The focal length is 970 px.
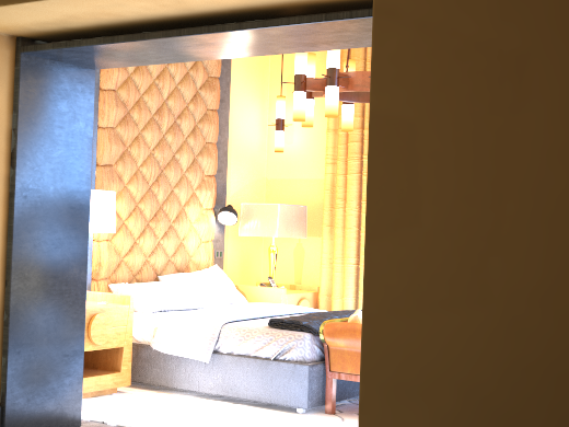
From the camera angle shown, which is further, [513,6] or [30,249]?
[30,249]

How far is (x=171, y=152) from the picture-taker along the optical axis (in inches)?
320

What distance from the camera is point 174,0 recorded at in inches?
169

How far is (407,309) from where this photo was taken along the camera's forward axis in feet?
10.9

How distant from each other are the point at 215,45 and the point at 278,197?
4624mm

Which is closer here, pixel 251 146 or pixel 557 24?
pixel 557 24

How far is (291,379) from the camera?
633 cm

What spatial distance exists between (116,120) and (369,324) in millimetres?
4588

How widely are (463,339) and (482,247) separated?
311 millimetres

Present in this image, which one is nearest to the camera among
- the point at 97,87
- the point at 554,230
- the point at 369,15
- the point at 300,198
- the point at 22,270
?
the point at 554,230

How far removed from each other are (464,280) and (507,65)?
720 mm

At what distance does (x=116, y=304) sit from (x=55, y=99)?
1865 millimetres

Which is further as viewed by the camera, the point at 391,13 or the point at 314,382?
the point at 314,382

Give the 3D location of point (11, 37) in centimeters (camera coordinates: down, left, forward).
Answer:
(-95, 148, 523)

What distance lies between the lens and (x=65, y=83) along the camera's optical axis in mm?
5522

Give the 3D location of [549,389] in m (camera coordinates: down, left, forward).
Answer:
(0.55, -0.83, 3.06)

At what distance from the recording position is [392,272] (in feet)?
11.1

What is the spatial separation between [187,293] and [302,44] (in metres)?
3.39

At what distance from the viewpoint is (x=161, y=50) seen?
5.03 meters

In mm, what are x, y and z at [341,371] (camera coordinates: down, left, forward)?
(1027, -373, 6316)

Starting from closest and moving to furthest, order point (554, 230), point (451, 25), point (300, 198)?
point (554, 230)
point (451, 25)
point (300, 198)

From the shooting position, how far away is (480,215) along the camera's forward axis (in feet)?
10.5

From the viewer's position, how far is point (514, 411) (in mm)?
3117
